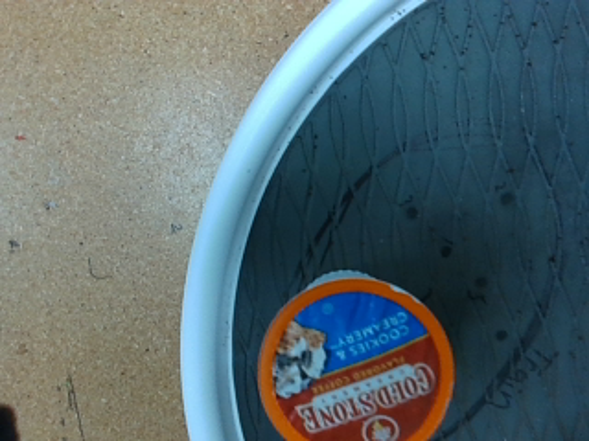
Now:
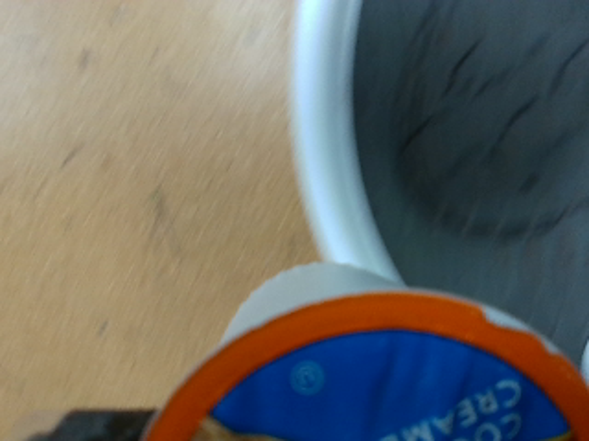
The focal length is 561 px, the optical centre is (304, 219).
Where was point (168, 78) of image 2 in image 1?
[90, 269]
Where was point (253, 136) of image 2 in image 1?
[170, 323]
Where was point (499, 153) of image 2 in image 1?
hidden
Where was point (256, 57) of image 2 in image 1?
[175, 252]
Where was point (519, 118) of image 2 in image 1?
hidden
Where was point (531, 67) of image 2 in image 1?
hidden
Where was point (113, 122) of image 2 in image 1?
[33, 310]
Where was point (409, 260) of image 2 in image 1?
out of view
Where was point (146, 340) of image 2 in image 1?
out of view
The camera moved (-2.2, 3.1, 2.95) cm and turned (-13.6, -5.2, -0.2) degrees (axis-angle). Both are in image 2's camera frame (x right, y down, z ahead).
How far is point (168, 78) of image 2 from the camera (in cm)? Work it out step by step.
Same point in image 1: (90, 269)
Lens distortion: small
With the camera's turn undone = (90, 269) rotated by (13.6, 5.2, 0.2) degrees = (145, 135)
Disparity in y = 135 − 78 = 57 px
Pixels from centre = 135 − 219 = -84 px
Depth = (focal length × move down − pixels from centre × move ahead) / disparity = (561 × 3.1 − (-84) × 2.95) / 57 = (1739.1 − (-247.8)) / 57 = 1986.9 / 57 = 34.9 cm
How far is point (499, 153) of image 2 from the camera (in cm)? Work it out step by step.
Same point in image 1: hidden, so can't triangulate
Depth by eye ≈ 17.1 cm
